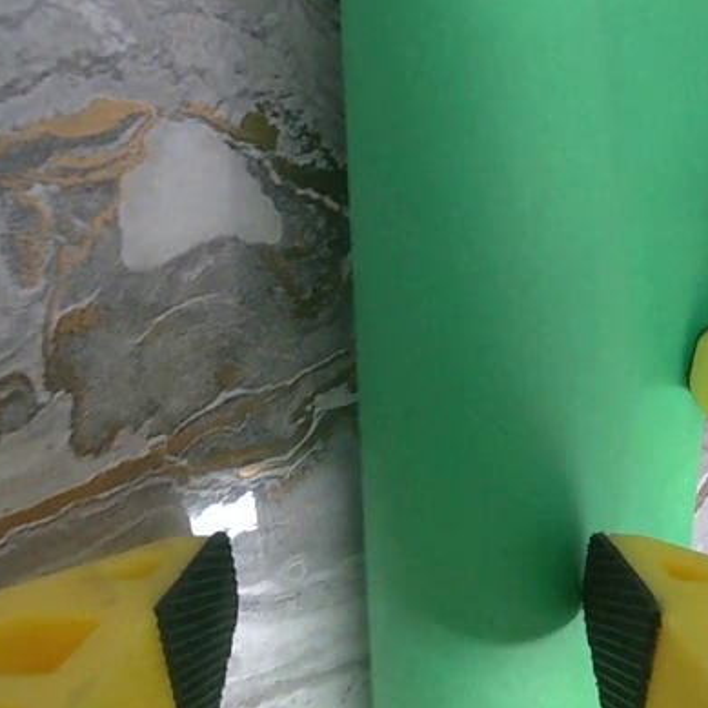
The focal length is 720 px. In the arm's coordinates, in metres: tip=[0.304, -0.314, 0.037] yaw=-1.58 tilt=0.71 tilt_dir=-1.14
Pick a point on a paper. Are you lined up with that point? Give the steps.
Paper: pixel (539, 232)
Spot straight below the gripper: (393, 562)
Offset right in the picture ≈ 0.015 m
Offset up in the picture ≈ 0.044 m
Picture right, in the arm's axes = (cos(yaw), sin(yaw)) = (cos(-1.58), sin(-1.58)) = (-0.009, -1.000)
Picture up, in the arm's axes = (-sin(yaw), cos(yaw)) = (1.000, -0.009)
Move = offset right × picture right + offset up × picture up = 0.015 × (-0.009, -1.000) + 0.044 × (1.000, -0.009) = (0.044, -0.015) m
Target = tip + move = (0.304, -0.314) + (0.044, -0.015) = (0.348, -0.329) m
Distance to move = √(0.044² + (-0.015)²) = 0.046 m
Lined up (within 0.02 m)? 0.046 ≥ 0.02, so no
